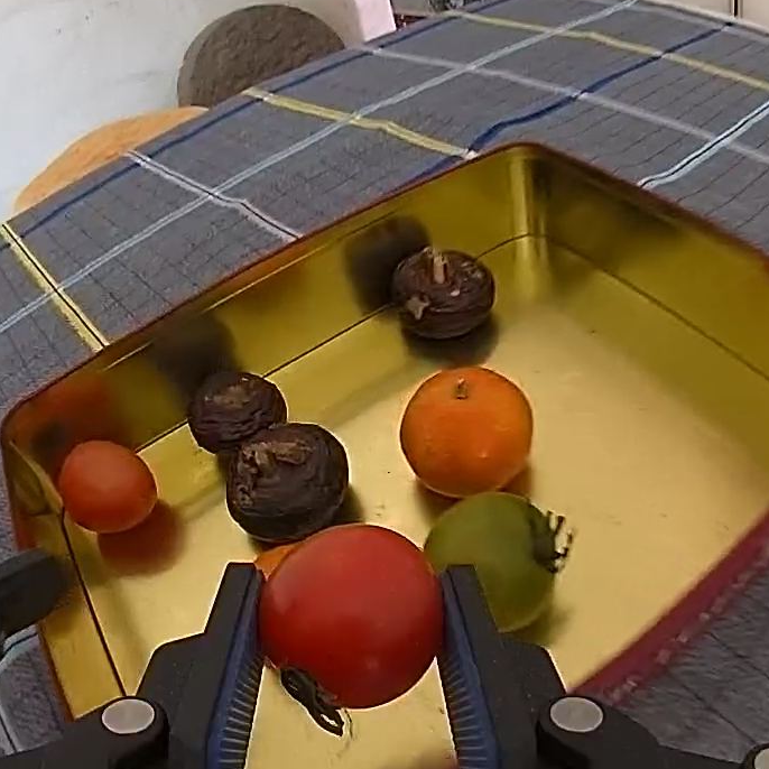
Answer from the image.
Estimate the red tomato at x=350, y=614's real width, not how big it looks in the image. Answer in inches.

1.1 inches.

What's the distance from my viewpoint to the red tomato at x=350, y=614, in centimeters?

10.2 centimeters.

